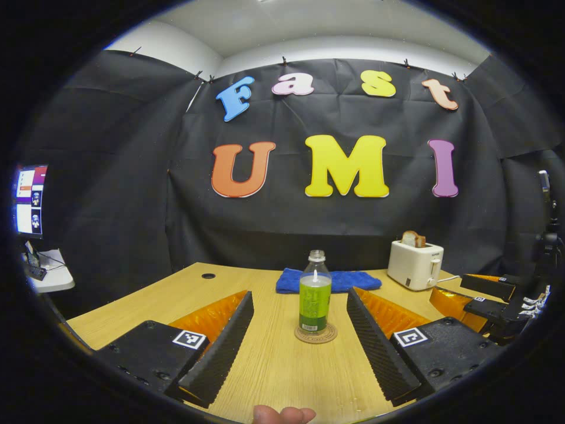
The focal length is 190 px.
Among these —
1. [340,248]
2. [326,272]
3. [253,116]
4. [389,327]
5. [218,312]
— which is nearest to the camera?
[389,327]

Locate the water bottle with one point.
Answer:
[315,297]

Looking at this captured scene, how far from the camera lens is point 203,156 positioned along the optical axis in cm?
80.3

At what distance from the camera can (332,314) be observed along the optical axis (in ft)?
1.195

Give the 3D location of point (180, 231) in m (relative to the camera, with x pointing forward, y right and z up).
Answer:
(0.791, -0.484, -0.101)

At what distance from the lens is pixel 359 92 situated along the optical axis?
2.196ft

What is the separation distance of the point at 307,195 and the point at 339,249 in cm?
25.8

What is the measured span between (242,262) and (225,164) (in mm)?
472

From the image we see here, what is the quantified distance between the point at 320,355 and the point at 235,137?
908mm

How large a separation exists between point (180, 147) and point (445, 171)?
129.3 centimetres

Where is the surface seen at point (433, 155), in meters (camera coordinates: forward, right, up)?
(0.606, 0.668, 0.300)

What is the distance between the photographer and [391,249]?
22.55 inches

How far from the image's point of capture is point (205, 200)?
76.9 cm

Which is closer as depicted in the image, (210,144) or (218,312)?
(218,312)

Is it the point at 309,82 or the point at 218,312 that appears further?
the point at 309,82

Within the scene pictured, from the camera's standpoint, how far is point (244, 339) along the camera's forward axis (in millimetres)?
271

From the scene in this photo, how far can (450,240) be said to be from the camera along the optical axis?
1.862 feet

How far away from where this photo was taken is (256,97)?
2.557ft
